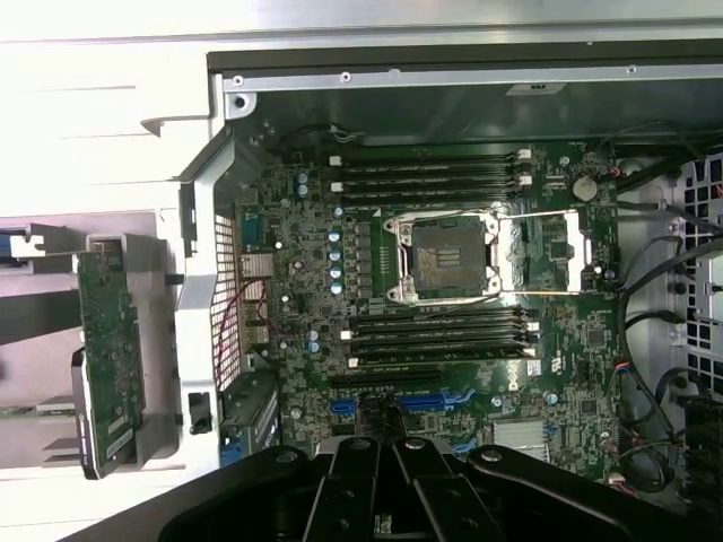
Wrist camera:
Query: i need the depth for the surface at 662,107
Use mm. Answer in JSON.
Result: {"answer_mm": 272}
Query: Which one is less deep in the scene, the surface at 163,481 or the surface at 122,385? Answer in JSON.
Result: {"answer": "surface at 122,385"}
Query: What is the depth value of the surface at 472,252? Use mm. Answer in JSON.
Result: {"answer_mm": 358}
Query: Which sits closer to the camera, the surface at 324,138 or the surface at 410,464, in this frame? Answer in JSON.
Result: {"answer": "surface at 410,464"}
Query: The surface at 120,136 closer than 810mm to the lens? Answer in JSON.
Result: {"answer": true}
